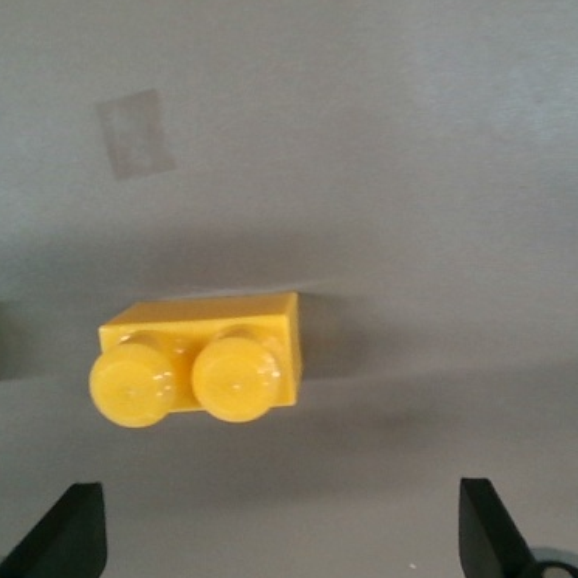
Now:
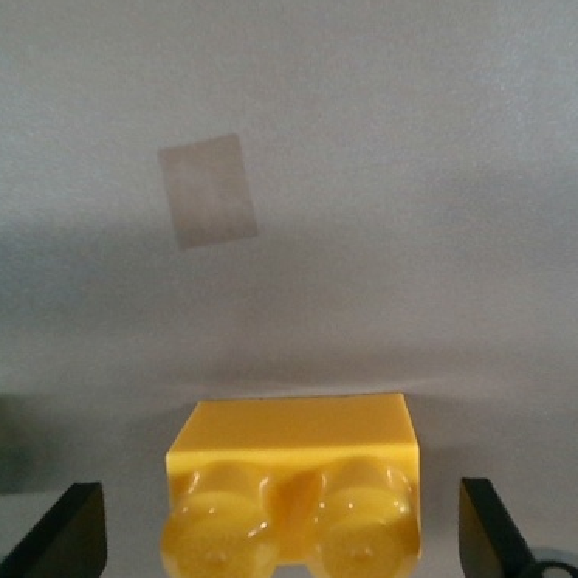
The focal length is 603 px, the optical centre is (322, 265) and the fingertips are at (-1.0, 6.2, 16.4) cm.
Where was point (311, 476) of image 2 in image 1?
[206, 341]
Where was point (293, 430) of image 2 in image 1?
[200, 313]
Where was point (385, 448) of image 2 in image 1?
[262, 319]
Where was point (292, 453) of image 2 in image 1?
[192, 324]
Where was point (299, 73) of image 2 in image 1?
[203, 40]
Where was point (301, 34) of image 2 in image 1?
[203, 9]
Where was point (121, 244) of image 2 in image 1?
[70, 178]
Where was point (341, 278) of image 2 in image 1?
[244, 201]
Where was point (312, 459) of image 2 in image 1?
[207, 328]
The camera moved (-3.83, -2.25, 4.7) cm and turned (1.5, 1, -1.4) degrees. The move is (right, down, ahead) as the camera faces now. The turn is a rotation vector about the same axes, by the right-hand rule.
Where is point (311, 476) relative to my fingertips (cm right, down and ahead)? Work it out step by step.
Same point in image 1: (206, 341)
Lens distortion: small
Without the rotation = (206, 341) rotated by (-1.5, -1, 1.4) degrees = (193, 354)
Shift in y = 354 − 476 = -122 px
Pixels from centre = 354 − 265 = 89 px
Depth = (focal length × move down − pixels from centre × move ahead) / shift = (603 × (-2.25) − 89 × 4.7) / (-122) = (-1356.75 − 418.3) / (-122) = -1775.05 / (-122) = 14.5 cm
Right of the camera = (x − centre x) × depth / focal length = (311 − 322) × 14.5 / 603 = -0.3 cm
Down from the camera = (y − centre y) × depth / focal length = (476 − 265) × 14.5 / 603 = 5.1 cm
Offset = (right, down, depth) − fingertips = (-0.3, 5.1, 14.5) − (-1.0, 6.2, 16.4) = (0.7, -1.1, -1.9) cm
Between the fingers? maybe
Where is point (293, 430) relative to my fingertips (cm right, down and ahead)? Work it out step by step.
Same point in image 1: (200, 313)
Lens distortion: small
Without the rotation = (200, 313) rotated by (-1.5, -1, 1.4) degrees = (187, 326)
Shift in x = 187 − 293 = -106 px
Pixels from centre = 187 − 322 = -135 px
Depth = (focal length × move right − pixels from centre × move ahead) / shift = (603 × (-3.83) − (-135) × 4.7) / (-106) = (-2309.49 − (-634.5)) / (-106) = -1674.99 / (-106) = 15.8 cm
Right of the camera = (x − centre x) × depth / focal length = (293 − 322) × 15.8 / 603 = -0.8 cm
Down from the camera = (y − centre y) × depth / focal length = (430 − 265) × 15.8 / 603 = 4.3 cm
Offset = (right, down, depth) − fingertips = (-0.8, 4.3, 15.8) − (-1.0, 6.2, 16.4) = (0.2, -1.9, -0.6) cm
Between the fingers? no
